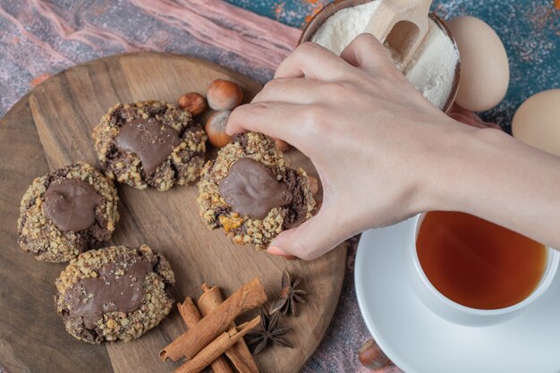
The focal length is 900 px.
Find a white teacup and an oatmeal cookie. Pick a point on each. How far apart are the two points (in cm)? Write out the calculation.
White teacup: at (458, 309), depth ≈ 50.4 cm
Oatmeal cookie: at (114, 293), depth ≈ 54.1 cm
Gap in the image plane ≈ 19.9 cm
Depth gap = 54.1 − 50.4 = 3.7 cm
Distance = √(gap in the image plane² + depth gap²) = √(19.9² + 3.7²) = 20.2 cm
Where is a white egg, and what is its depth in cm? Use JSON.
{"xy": [479, 63], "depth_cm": 57.3}
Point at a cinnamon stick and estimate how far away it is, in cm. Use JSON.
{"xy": [216, 322], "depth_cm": 55.2}
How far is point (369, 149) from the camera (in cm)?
45.2
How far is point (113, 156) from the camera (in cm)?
56.4
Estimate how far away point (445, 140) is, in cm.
44.4
